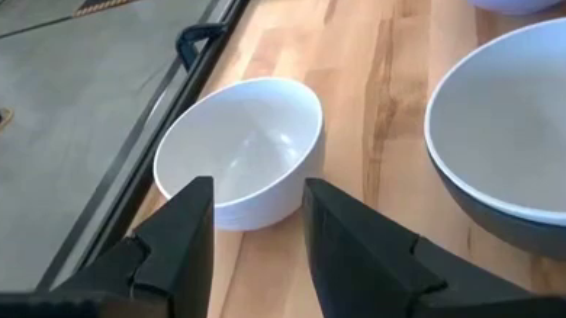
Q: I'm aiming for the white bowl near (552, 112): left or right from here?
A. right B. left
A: A
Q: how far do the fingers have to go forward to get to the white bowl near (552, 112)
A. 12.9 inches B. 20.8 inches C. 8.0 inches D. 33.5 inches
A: C
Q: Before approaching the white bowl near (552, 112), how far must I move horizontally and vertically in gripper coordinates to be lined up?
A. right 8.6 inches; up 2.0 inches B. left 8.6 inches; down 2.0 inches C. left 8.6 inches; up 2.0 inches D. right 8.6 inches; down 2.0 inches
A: D
